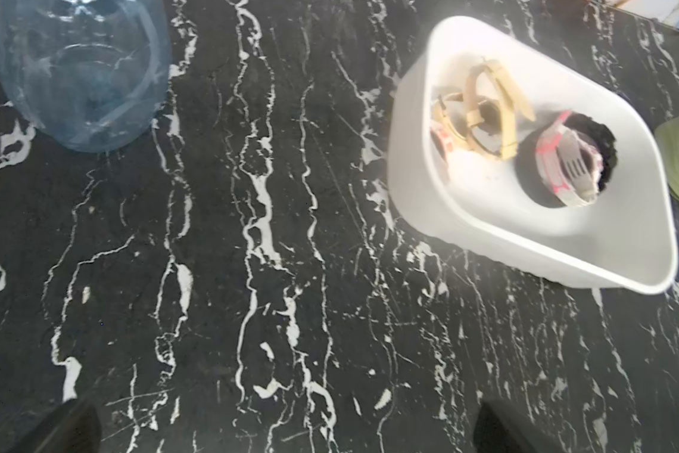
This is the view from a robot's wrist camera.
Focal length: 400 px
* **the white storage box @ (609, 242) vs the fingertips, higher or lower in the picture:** higher
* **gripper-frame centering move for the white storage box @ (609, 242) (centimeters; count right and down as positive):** 28.6, 11.0
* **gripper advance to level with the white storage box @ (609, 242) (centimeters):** 23.6
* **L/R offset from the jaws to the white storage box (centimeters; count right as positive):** 28.6
